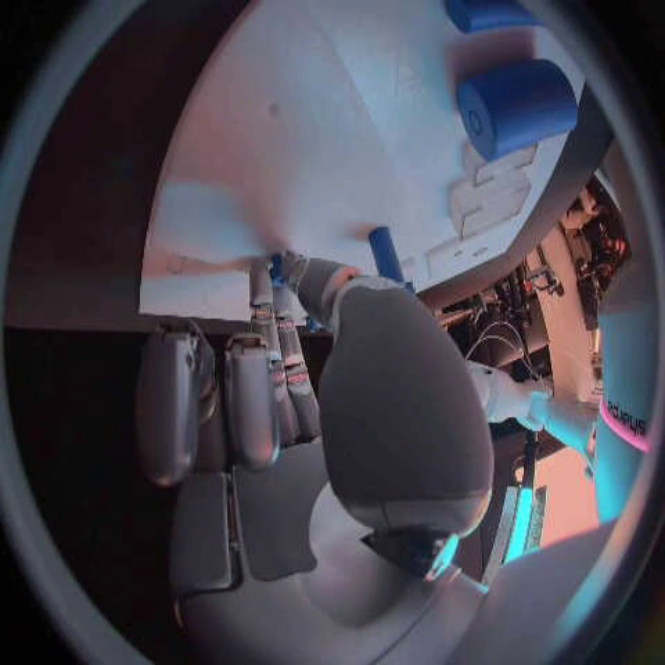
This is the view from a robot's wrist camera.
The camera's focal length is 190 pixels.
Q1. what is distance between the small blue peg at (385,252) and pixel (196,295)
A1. about 0.164 m

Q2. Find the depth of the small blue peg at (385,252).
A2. about 0.120 m

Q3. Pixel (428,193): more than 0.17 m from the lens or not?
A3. no

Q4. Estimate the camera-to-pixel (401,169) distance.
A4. about 0.093 m

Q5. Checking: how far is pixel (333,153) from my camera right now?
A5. about 0.078 m

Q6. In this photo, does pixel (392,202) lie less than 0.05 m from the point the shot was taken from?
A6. no

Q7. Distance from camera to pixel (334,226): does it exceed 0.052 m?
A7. yes

